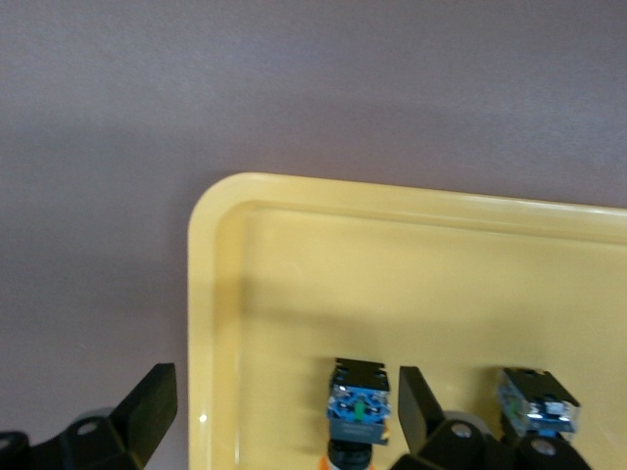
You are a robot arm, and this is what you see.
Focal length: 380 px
Give me the direct distance from point 103,399 to point 452,208. (Unit: centimeters) Answer: 26.8
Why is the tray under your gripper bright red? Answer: It isn't red; the tray is yellow.
Tell me if the yellow tray at 220,294 is beyond 30 cm from the camera. Answer: no
Estimate the distance that separates the yellow tray at 220,294 and point 343,281. (Unit: centimeters) Answer: 7.3
Point 343,281 — depth (centimeters)? Answer: 23.4
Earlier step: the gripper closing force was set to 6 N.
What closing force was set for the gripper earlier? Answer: 6 N
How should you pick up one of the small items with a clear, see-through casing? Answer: Grip it gently by its sides so the clear casing doesn't crack.
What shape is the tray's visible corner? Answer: Rounded
